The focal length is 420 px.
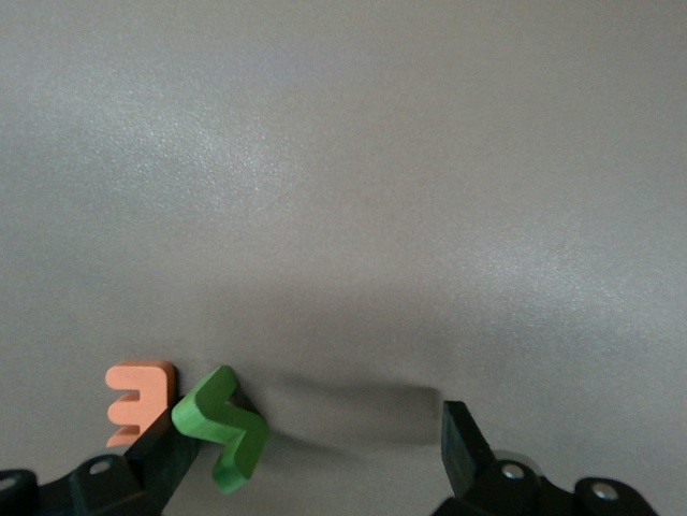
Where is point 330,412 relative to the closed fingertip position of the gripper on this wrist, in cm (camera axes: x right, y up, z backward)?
(0.4, 0.8, 1.4)

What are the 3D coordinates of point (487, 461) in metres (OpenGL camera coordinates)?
(0.039, -0.054, -0.113)

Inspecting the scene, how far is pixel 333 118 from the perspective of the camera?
0.14 m

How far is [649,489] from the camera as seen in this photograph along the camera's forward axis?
159 millimetres

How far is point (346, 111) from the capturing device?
0.474 ft

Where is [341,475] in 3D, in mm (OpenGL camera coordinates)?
(-2, -78, -152)

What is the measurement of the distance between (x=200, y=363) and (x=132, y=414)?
28 mm

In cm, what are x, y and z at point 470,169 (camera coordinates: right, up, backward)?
(4.4, 3.3, -14.8)

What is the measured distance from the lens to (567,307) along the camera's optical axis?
0.15m

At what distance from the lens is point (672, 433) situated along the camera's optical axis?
158 mm

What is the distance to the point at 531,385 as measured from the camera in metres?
0.15

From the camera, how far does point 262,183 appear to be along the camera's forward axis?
14.4 centimetres

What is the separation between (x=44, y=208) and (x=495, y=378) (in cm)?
17.0

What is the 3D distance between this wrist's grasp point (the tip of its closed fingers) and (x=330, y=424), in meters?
0.01

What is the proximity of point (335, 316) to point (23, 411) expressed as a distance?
0.374 ft

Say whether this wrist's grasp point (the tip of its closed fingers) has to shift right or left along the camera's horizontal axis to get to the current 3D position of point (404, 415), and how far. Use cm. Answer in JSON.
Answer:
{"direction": "right", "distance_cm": 3.1}

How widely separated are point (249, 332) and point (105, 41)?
0.11 metres

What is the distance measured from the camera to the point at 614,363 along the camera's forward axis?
155mm

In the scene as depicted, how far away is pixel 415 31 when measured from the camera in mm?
144

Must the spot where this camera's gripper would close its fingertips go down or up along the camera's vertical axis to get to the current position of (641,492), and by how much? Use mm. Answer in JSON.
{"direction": "down", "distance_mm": 26}

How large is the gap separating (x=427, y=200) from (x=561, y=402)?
0.298ft

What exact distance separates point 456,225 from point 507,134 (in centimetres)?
3.7
